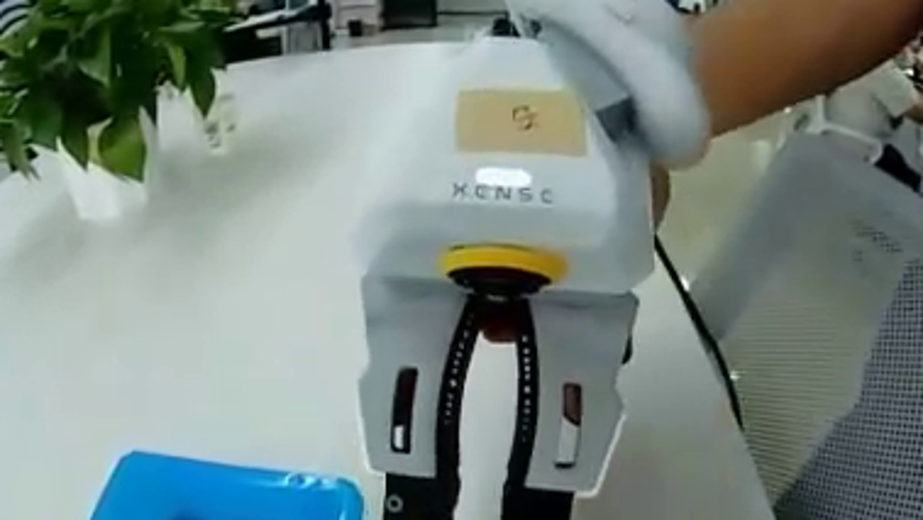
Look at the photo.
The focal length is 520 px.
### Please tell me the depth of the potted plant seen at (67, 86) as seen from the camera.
around 0.386 metres

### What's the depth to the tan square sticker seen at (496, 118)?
around 0.096 metres

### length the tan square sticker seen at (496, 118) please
around 0.025 metres

